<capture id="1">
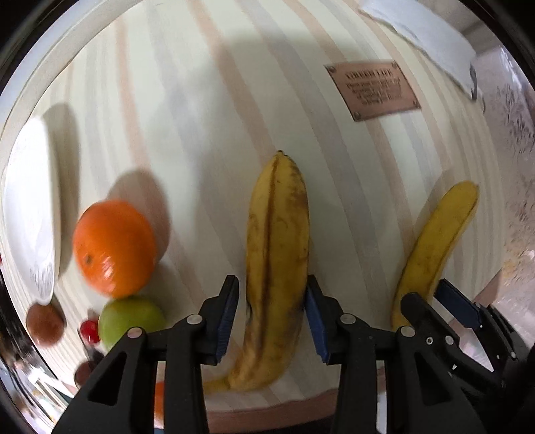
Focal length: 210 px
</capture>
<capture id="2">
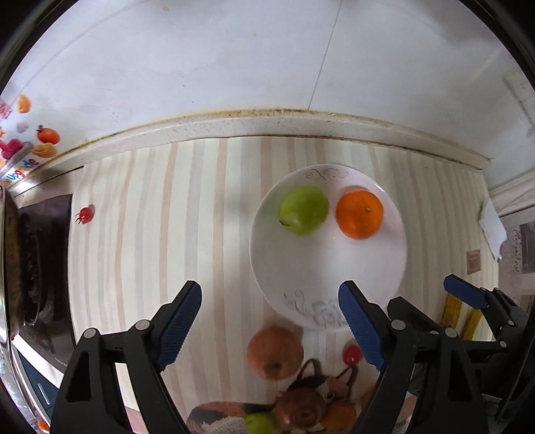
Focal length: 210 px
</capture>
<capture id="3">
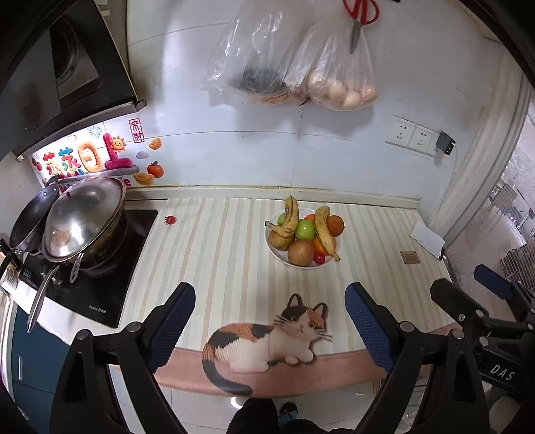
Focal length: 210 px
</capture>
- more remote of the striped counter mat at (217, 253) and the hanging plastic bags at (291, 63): striped counter mat
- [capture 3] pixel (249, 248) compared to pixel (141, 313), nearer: pixel (141, 313)
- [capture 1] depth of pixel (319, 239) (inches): 4
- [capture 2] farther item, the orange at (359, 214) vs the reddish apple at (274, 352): orange
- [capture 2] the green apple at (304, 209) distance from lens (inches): 9
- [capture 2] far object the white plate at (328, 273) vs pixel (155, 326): white plate at (328, 273)
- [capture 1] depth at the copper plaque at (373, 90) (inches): 4
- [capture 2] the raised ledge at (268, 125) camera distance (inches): 11
